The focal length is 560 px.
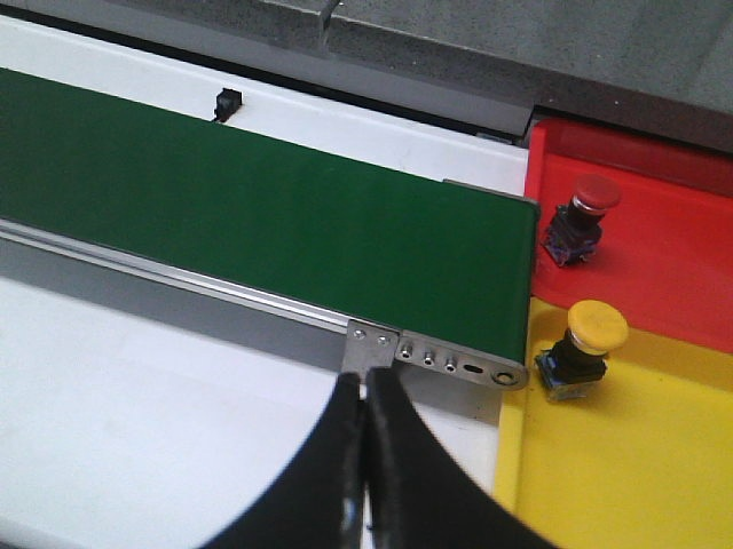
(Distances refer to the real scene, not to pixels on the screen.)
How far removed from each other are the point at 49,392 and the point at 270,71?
1.344 ft

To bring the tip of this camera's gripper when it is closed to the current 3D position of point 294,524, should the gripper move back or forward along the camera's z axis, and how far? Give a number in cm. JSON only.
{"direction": "back", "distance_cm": 5.2}

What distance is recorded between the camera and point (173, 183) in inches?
16.13

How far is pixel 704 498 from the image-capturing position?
0.36 m

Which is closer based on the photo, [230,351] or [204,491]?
[204,491]

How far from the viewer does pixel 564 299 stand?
0.43 metres

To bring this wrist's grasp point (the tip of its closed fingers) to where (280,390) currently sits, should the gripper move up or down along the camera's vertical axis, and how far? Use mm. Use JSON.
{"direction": "down", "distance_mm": 57}

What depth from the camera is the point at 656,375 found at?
42.2 cm

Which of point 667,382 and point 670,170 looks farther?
point 670,170

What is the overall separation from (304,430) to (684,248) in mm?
383

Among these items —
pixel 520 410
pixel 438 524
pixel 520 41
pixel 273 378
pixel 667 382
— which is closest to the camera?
pixel 438 524

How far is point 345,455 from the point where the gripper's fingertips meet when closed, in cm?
3.6

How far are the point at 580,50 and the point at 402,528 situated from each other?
1.919ft

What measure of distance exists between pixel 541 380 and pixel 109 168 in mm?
350

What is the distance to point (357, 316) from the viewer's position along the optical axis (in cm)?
35.0

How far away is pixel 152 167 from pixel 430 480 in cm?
39.5

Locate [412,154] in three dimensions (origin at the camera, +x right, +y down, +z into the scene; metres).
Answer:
(0.051, -0.109, 0.577)

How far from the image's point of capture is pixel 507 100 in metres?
0.57

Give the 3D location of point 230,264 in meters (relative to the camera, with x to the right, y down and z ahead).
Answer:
(-0.086, 0.002, 0.366)

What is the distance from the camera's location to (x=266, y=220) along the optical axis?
396 millimetres

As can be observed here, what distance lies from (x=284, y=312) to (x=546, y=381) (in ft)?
0.61

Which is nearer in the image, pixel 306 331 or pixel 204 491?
pixel 204 491

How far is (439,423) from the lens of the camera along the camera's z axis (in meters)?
0.38

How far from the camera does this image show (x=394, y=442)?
8.4 centimetres

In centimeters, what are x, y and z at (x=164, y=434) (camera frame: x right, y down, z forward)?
(-12.5, 10.9, 35.9)

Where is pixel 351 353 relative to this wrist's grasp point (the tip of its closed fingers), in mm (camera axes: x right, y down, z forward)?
(-11, 29, 255)

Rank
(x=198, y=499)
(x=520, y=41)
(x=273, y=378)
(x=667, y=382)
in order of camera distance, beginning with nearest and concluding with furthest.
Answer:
(x=198, y=499)
(x=273, y=378)
(x=667, y=382)
(x=520, y=41)
